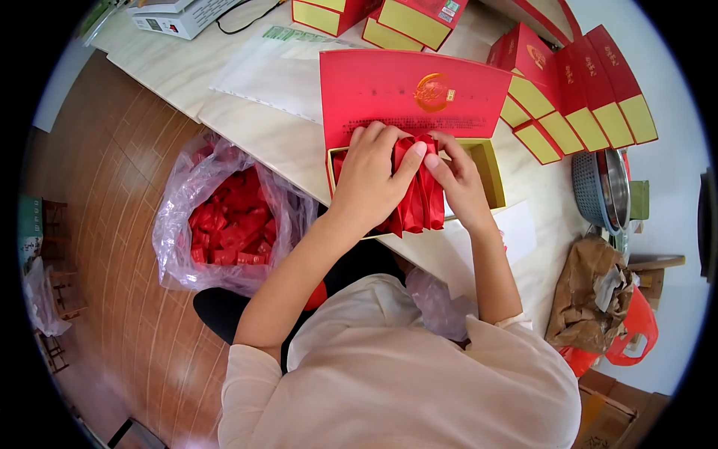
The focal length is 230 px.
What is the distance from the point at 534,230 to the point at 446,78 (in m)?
0.381

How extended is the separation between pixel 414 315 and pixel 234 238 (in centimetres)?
60.7

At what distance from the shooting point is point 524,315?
0.292 meters

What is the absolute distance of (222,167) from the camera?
0.493m

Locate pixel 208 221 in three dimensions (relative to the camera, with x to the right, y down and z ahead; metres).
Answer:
(-0.538, -0.015, 0.653)

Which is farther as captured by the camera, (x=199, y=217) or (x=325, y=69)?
(x=199, y=217)

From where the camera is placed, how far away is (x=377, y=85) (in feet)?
0.728

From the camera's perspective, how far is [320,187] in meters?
0.338

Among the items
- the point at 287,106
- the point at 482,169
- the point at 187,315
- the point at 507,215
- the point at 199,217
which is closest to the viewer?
the point at 287,106

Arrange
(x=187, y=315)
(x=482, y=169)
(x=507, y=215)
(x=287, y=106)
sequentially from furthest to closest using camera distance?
(x=187, y=315) > (x=507, y=215) > (x=482, y=169) > (x=287, y=106)

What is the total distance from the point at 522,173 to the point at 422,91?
0.328m

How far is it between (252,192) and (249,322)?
561mm

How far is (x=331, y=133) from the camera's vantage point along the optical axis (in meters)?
0.256

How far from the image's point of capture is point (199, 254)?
2.068 ft

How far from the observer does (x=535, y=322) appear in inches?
16.29

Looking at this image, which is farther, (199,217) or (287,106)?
(199,217)

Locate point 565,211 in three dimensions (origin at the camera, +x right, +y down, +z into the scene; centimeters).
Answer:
(53.2, -3.8, 44.5)

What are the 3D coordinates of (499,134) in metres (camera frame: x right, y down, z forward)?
(0.285, -0.196, 0.409)

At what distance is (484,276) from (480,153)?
211 mm

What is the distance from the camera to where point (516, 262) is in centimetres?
40.6

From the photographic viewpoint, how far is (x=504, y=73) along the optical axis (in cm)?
23.4

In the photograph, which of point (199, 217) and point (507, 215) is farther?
point (199, 217)

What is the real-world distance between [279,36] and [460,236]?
1.693ft
